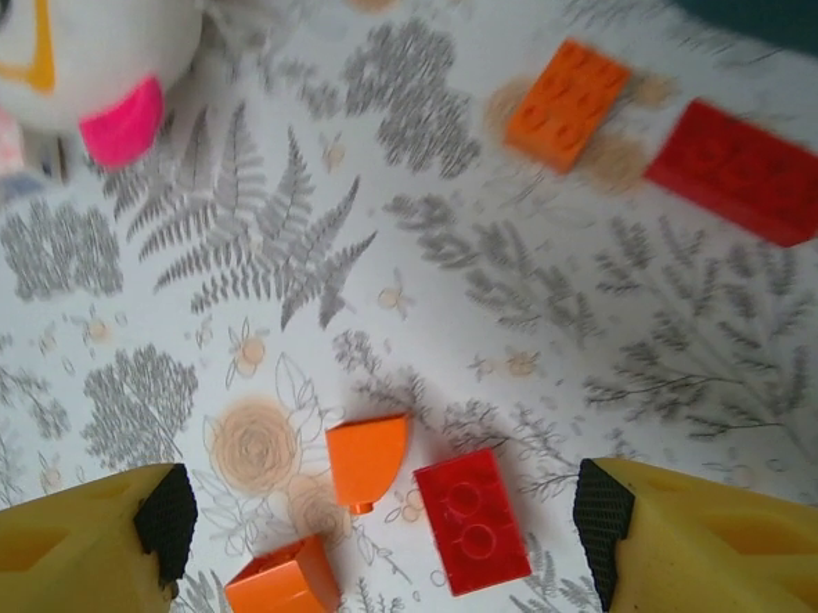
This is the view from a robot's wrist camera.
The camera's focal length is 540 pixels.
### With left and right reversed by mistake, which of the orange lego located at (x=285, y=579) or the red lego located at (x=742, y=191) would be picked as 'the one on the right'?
the orange lego

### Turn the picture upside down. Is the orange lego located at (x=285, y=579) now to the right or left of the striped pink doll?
left

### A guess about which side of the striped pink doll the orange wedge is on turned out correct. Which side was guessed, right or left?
right

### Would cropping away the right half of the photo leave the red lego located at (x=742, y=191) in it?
no

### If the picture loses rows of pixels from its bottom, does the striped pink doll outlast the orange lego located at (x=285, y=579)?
yes

